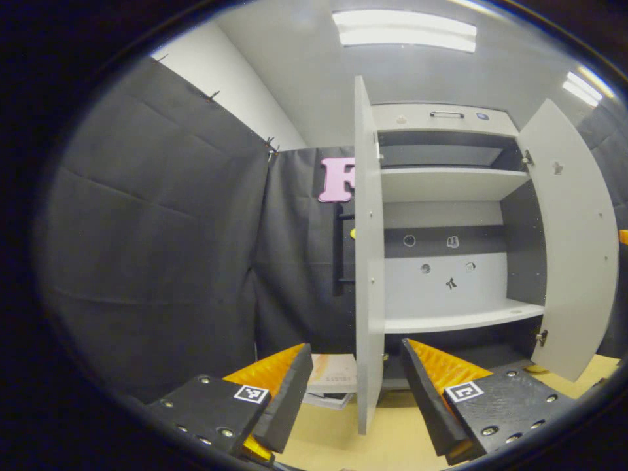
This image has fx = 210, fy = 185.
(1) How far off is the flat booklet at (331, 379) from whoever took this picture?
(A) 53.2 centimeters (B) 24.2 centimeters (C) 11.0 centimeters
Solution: A
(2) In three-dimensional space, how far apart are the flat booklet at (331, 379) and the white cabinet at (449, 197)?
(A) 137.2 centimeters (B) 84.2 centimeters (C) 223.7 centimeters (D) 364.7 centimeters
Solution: B
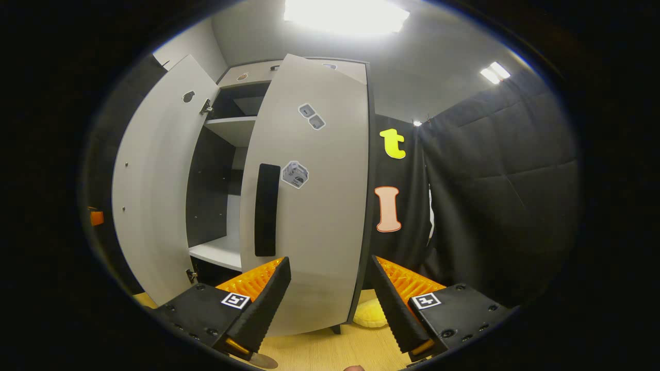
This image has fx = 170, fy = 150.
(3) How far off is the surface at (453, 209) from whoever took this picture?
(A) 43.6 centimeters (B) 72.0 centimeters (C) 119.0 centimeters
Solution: B
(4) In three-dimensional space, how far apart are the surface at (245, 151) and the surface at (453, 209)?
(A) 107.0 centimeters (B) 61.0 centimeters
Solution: A
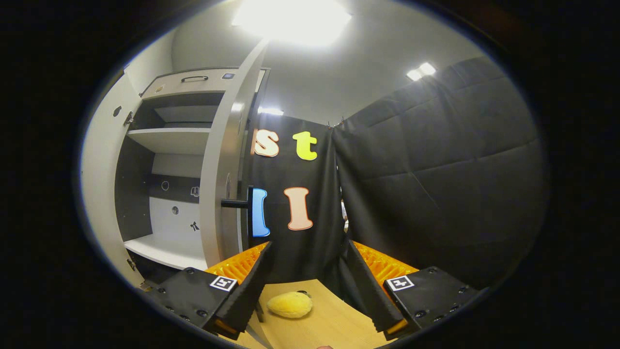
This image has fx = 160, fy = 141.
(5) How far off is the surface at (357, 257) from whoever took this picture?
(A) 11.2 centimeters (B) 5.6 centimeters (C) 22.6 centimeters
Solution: A
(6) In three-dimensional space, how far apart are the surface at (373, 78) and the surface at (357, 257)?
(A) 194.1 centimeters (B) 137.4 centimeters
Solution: A
